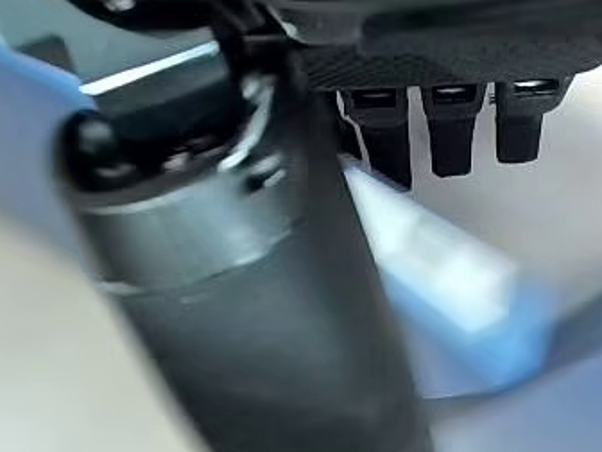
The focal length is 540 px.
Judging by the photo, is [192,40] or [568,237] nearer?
[192,40]

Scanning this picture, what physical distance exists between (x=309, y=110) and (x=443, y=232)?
0.12 m

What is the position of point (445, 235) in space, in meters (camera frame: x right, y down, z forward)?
(0.048, 0.003, 0.175)

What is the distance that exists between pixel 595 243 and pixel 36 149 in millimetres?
205

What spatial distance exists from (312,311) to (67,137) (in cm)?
3.3

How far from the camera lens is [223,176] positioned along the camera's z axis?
0.188 ft

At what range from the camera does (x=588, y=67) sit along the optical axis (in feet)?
0.22

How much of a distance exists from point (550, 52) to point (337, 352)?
0.147ft

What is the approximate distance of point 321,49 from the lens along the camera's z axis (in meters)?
0.07

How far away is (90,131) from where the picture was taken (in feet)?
0.21

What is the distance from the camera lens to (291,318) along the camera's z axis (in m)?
0.06

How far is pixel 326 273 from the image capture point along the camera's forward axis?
6.3cm

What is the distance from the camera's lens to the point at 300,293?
6.1 centimetres

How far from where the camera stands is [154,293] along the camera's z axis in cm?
6.1

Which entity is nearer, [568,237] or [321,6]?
[321,6]

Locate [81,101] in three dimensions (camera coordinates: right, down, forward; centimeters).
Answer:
(-6.5, -3.8, 17.9)

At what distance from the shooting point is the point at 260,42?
0.06 meters

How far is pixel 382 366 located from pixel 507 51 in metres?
0.04

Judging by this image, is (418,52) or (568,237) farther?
(568,237)

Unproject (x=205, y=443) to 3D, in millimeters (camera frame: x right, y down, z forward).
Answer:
(-12, 27, 70)
